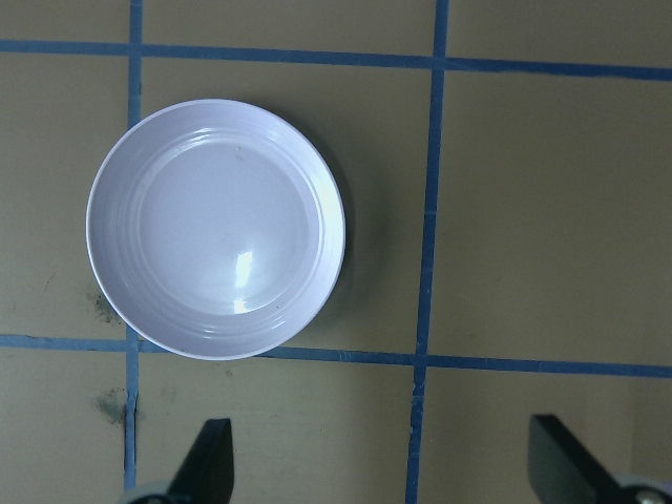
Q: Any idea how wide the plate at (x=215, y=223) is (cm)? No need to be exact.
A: 20 cm.
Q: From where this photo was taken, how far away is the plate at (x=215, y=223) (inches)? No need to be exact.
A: 16 in.
